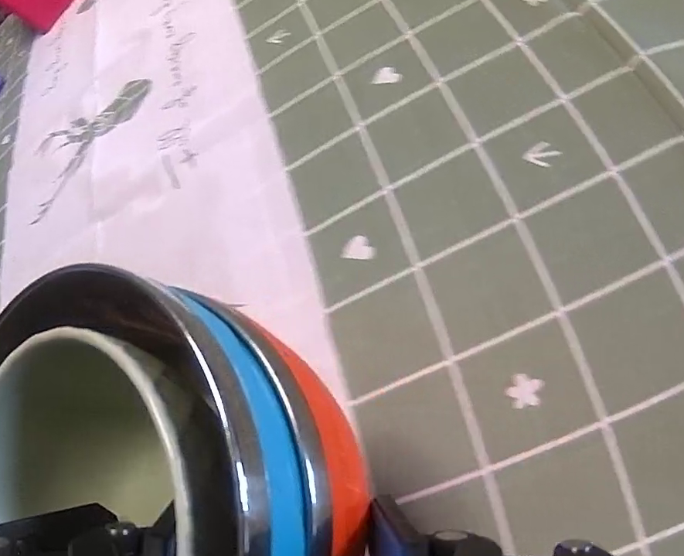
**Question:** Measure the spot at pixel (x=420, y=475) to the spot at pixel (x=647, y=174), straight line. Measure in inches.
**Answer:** Around 6.4in

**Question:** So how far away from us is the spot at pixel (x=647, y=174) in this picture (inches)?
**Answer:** Around 8.8in

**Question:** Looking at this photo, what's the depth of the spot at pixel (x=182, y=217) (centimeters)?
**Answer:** Around 35.5cm

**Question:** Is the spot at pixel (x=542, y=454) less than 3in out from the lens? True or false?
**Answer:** False

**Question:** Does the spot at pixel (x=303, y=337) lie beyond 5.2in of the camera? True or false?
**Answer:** True

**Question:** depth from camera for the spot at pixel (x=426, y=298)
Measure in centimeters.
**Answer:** Around 25.4cm

